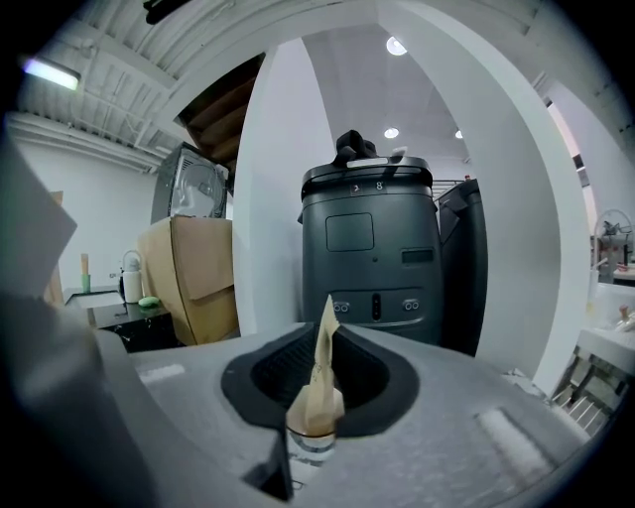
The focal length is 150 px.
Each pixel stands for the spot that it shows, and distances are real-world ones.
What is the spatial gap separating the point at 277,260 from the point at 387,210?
1.650 feet

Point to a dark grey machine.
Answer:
(376,247)

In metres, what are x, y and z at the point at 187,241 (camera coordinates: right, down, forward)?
(-0.409, -0.024, 0.364)

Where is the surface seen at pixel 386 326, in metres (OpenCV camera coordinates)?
(0.214, 0.258, 0.443)

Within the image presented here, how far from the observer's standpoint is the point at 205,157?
105.4 centimetres

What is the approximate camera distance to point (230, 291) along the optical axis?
543 mm

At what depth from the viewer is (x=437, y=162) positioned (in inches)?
182.58

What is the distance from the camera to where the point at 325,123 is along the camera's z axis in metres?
2.119

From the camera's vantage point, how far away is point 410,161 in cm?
40.3

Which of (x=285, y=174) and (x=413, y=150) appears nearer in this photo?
(x=285, y=174)

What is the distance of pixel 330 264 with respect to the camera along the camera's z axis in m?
0.506

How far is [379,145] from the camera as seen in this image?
16.145ft

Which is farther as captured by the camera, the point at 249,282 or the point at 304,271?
the point at 304,271

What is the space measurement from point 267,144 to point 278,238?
1.488 ft

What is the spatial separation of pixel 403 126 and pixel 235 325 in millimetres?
6651

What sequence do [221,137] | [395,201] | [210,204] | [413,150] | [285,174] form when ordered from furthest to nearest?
[413,150] > [221,137] > [210,204] > [285,174] > [395,201]

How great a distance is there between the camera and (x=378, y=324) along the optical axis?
1.477ft

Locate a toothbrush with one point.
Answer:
(327,332)

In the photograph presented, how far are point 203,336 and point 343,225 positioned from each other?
631 mm
